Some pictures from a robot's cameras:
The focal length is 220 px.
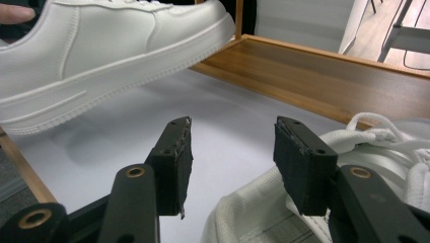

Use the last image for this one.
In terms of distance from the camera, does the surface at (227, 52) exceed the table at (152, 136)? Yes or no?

Yes.

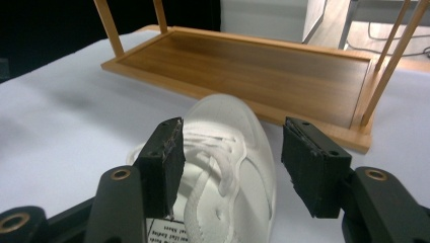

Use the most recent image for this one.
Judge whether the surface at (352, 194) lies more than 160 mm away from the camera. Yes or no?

No.

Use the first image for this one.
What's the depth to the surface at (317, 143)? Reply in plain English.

Relative to the camera, the surface at (317, 143) sits at a depth of 77 mm.

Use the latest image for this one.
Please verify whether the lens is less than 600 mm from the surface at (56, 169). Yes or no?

Yes.

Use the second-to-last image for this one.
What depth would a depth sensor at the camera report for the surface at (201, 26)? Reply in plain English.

Relative to the camera, the surface at (201, 26) sits at a depth of 247 mm.

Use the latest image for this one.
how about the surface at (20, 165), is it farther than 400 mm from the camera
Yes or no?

No.

